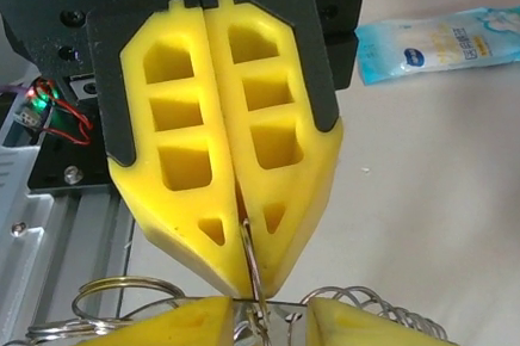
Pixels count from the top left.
(1) how far do I still have to push forward to be even with the blue packet
Solution: Roughly 34.7 cm.
(2) Need to know: does aligning with the blue packet require a leftward move of the jaws?
Solution: No.
